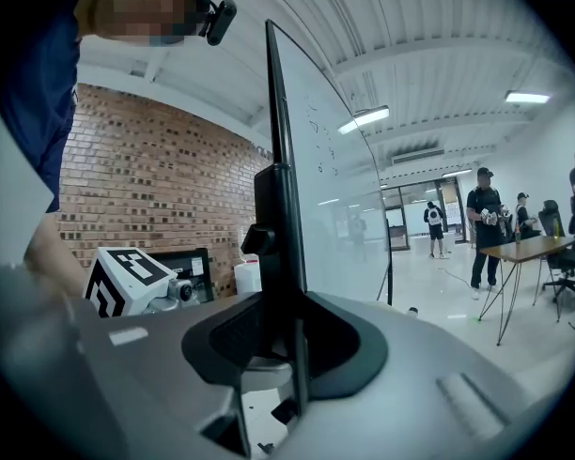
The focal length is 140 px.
- Estimate the real-world distance between the spot at 162,207 and the spot at 210,174.
a: 105.1 centimeters
b: 52.6 centimeters
c: 74.3 centimeters
- b
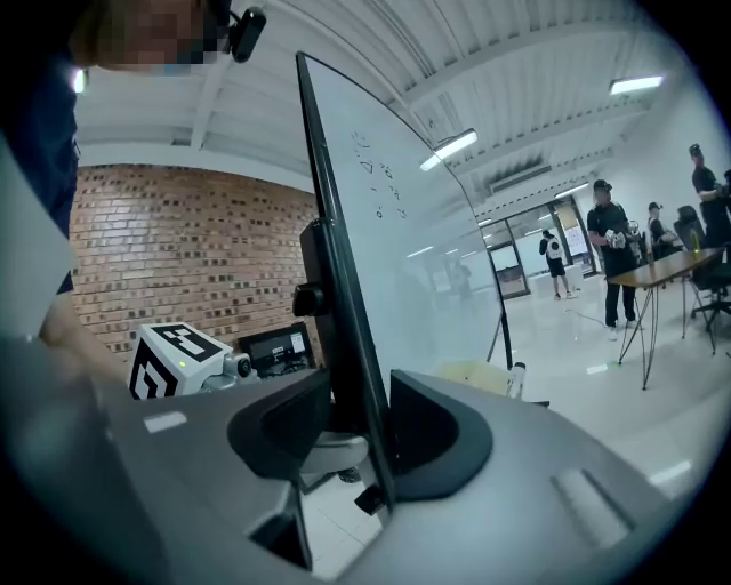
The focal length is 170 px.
- Estimate the real-world distance between the spot at 339,298 and the spot at 234,242.
a: 131.9 centimeters
b: 223.4 centimeters
c: 77.8 centimeters
- a
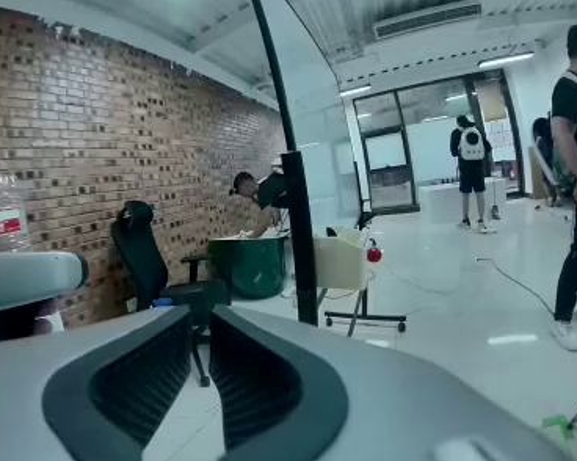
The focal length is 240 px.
- Estimate the real-world distance between the spot at 19,36 and the spot at 416,229.
a: 244.2 centimeters
b: 450.5 centimeters
c: 132.4 centimeters
- b
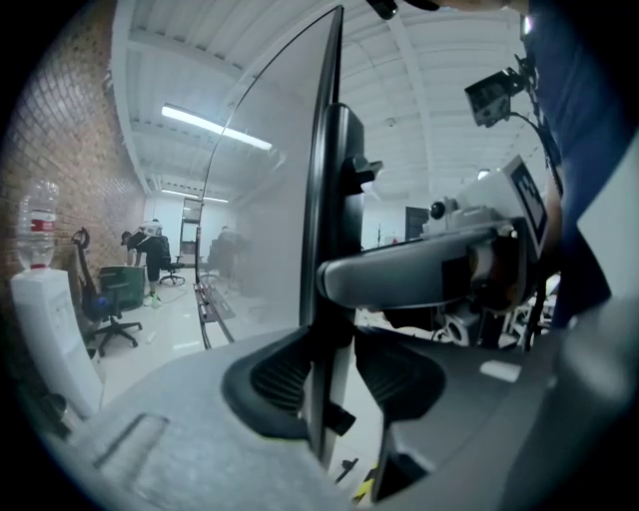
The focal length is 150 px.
- Estimate the real-world distance between the spot at 431,130 and the spot at 374,154.
a: 28.5 centimeters
b: 100.2 centimeters
c: 53.4 centimeters
d: 188.1 centimeters
- b
